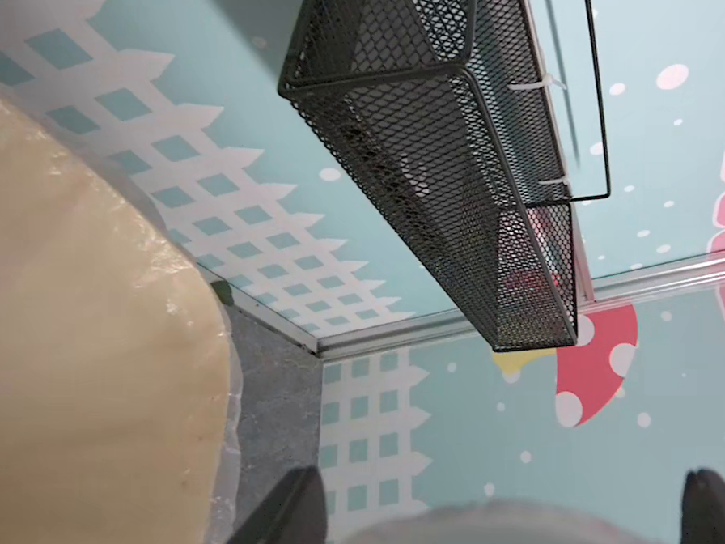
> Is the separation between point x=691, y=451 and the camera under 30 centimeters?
No
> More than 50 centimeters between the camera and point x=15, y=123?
No
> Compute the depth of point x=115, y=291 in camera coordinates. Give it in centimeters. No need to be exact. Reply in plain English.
Close to 26 centimeters.
